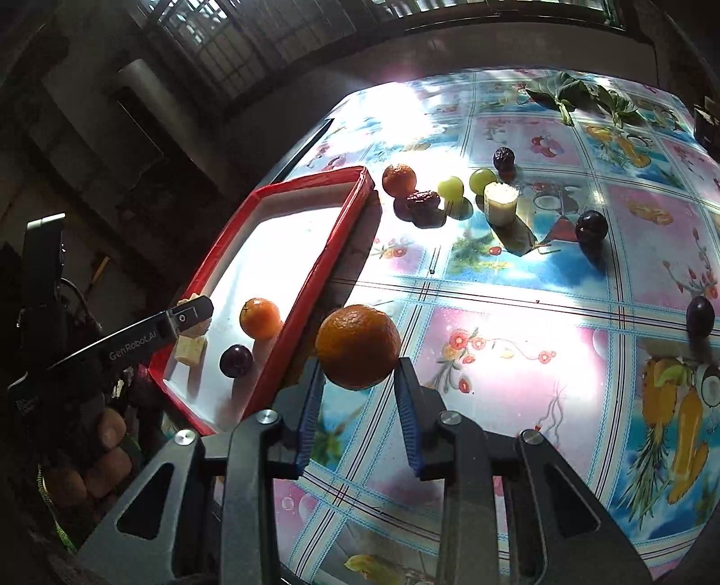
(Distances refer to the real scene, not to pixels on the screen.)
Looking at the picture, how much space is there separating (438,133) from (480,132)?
0.06 meters

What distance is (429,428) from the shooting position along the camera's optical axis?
7.3 cm

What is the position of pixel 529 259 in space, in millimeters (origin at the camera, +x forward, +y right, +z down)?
(168, 123, -26)

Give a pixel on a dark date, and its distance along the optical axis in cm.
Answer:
[424,200], 22.4 cm

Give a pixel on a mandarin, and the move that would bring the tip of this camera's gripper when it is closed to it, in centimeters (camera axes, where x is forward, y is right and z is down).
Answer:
(399, 179), offset (11.3, 4.0, -14.7)

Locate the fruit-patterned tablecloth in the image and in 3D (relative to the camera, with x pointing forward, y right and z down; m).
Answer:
(518, 360), at (0.139, 0.095, 0.037)

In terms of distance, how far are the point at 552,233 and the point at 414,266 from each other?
0.378 feet

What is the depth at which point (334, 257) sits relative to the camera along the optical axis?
0.23m

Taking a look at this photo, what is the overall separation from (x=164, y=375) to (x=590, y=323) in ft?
1.38

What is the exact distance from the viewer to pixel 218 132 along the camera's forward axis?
1.58 metres

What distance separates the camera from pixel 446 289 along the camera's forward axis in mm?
188

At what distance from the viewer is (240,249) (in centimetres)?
35.6

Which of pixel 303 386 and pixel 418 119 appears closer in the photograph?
pixel 303 386

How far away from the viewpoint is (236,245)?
36.4 cm

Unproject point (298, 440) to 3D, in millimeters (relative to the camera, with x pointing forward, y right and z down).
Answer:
(70, -17, 41)

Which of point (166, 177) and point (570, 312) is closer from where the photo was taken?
point (570, 312)

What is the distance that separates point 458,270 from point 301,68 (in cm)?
156.0

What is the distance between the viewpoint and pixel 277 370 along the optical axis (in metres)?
0.19

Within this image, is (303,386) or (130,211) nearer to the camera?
(303,386)

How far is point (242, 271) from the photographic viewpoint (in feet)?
1.05
